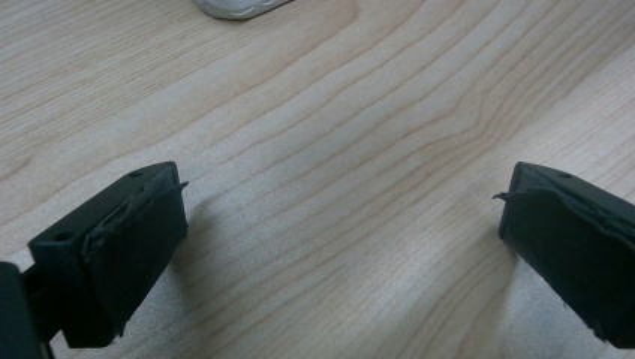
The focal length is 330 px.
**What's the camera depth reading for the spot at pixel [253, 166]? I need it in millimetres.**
104 mm

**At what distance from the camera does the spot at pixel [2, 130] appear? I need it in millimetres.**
107 mm

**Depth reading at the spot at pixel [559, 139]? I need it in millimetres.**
110 mm

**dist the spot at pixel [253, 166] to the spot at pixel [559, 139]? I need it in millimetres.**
103 mm

